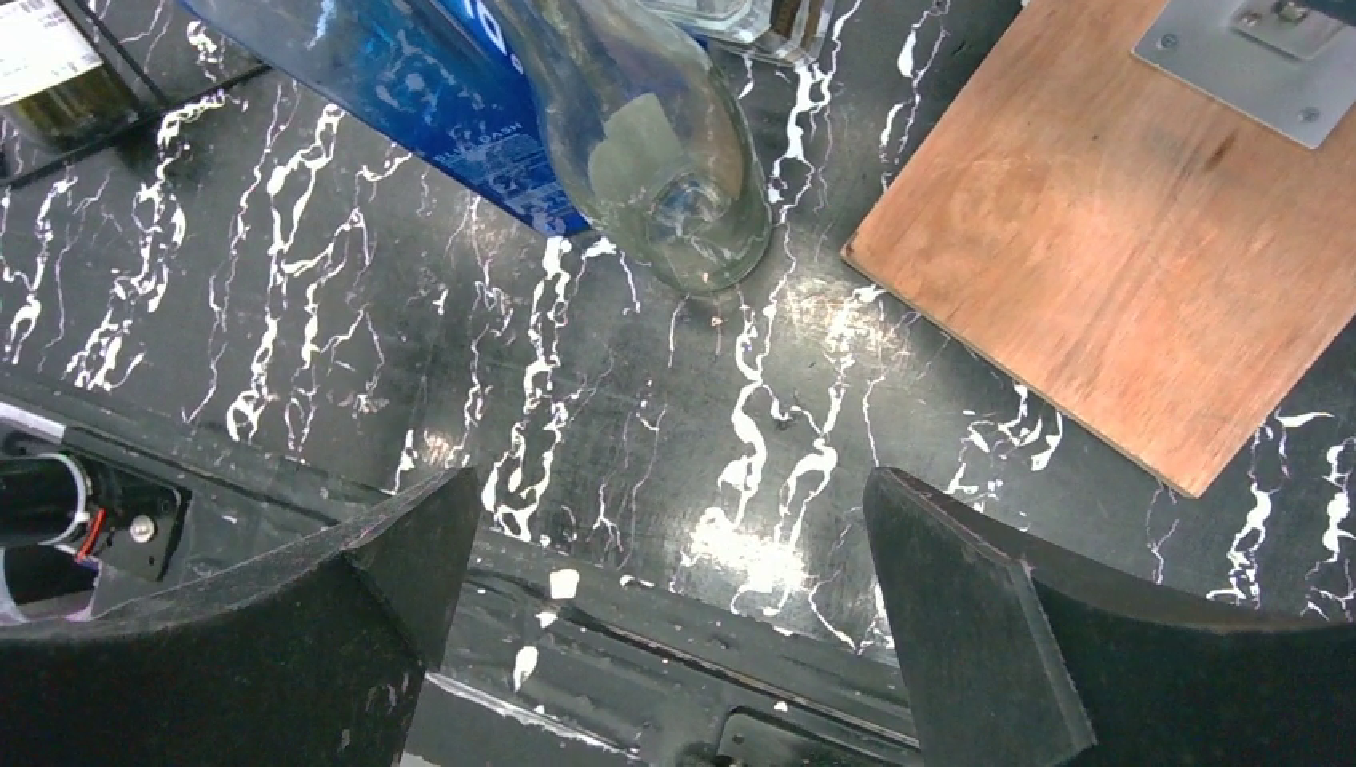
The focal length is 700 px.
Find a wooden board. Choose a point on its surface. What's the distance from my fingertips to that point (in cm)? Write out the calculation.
Where the fingertips would meet: pixel (670, 479), depth ≈ 14.9 cm
Wooden board: pixel (1104, 227), depth ≈ 35.9 cm
Forward = object depth - fingertip depth = 35.9 - 14.9 = 21.0 cm
Right of the fingertips ≈ 22.4 cm
Down from the fingertips ≈ -10.4 cm
Straight-line distance = sqrt(forward^2 + right^2 + down^2) = sqrt(21.0^2 + 22.4^2 + (-10.4)^2) = 32.4 cm
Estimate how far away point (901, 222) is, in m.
0.382
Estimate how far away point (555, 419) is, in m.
0.434
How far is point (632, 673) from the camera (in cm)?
41.8
